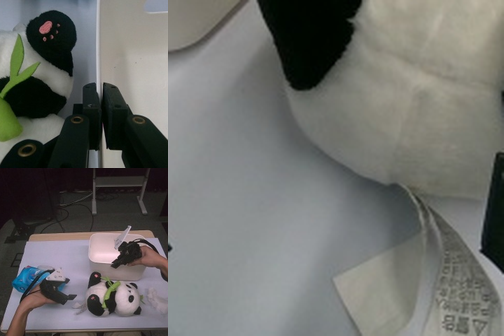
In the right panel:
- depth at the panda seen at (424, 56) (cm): 15
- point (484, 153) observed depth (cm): 16
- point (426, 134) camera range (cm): 16
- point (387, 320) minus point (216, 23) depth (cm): -5
